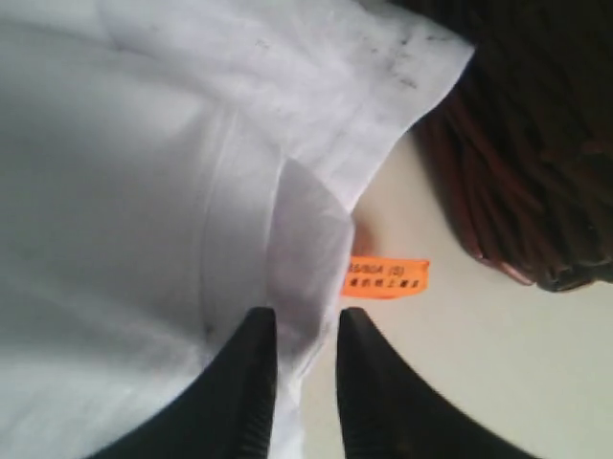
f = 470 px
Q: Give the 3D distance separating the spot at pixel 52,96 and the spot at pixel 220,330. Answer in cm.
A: 8.3 cm
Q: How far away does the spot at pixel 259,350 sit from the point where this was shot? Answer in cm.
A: 9.3 cm
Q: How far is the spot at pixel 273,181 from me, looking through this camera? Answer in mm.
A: 154 mm
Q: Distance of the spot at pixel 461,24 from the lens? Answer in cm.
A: 16.2 cm
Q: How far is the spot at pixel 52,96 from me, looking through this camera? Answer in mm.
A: 134 mm
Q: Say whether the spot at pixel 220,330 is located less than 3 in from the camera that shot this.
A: No
